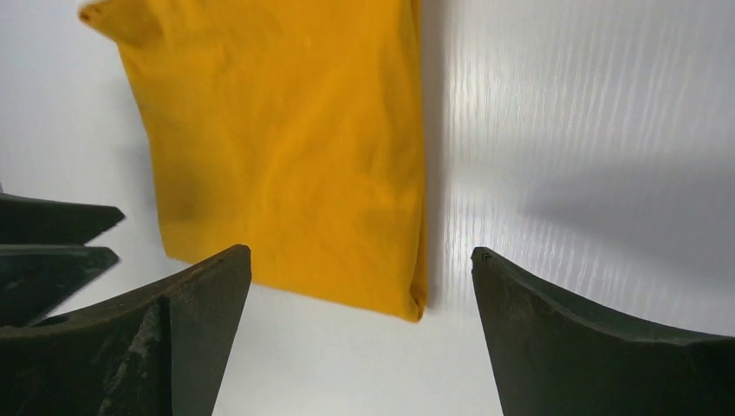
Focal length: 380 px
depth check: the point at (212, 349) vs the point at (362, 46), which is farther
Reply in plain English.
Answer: Of the point at (212, 349) and the point at (362, 46), the camera is farther from the point at (362, 46).
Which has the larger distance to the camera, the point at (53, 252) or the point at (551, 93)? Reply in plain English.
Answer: Of the point at (53, 252) and the point at (551, 93), the more remote from the camera is the point at (53, 252).
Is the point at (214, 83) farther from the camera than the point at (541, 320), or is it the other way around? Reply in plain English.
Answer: Of the pair the point at (214, 83) and the point at (541, 320), the one farther out is the point at (214, 83).
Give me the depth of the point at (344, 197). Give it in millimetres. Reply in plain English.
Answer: Measured from the camera, the point at (344, 197) is 206 millimetres away.
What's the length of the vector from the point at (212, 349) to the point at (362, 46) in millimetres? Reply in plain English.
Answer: The actual distance between the point at (212, 349) and the point at (362, 46) is close to 144 millimetres.
